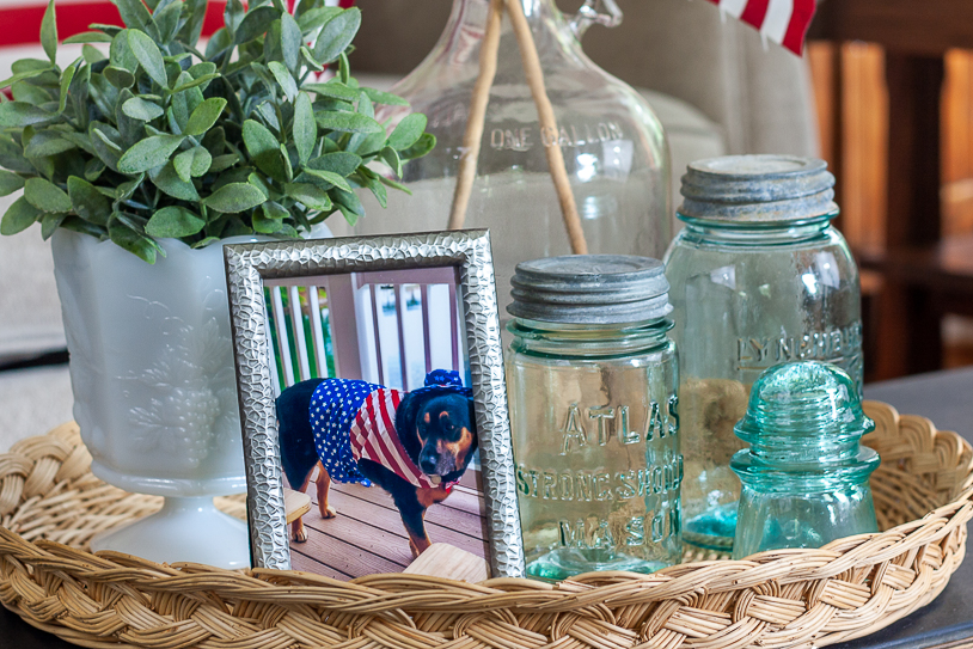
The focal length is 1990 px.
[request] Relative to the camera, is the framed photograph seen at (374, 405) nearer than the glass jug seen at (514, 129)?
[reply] Yes.
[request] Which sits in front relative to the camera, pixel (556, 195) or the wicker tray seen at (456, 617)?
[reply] The wicker tray seen at (456, 617).
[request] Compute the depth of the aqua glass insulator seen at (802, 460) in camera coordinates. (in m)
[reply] 0.883 meters.
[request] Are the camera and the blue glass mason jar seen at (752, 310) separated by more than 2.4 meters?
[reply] No.
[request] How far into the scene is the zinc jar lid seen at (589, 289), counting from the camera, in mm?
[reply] 874 millimeters.
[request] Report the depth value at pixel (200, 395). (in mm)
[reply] 928 millimeters.
